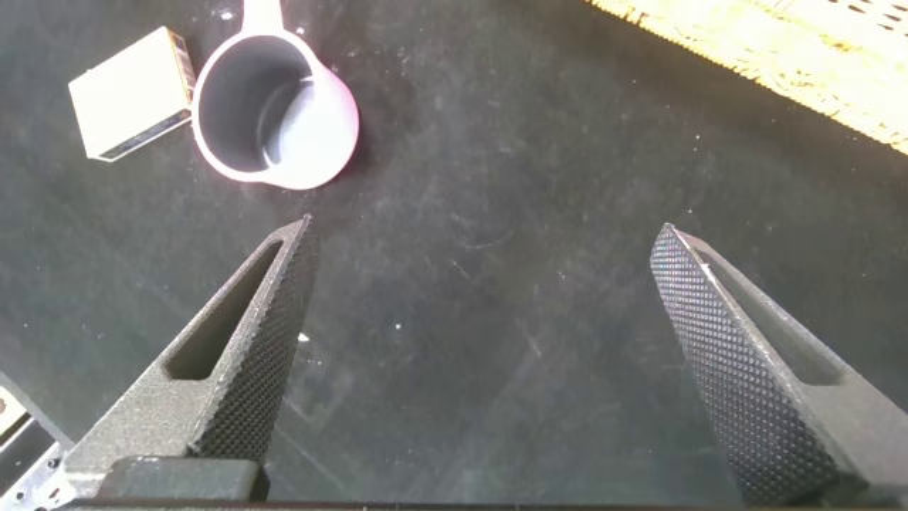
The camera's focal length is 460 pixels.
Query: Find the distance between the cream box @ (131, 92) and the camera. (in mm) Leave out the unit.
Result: 332
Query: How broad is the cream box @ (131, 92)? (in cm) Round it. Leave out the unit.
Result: 7
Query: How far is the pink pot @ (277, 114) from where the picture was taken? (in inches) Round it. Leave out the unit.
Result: 13
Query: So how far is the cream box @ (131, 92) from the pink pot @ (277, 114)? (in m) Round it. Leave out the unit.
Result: 0.11
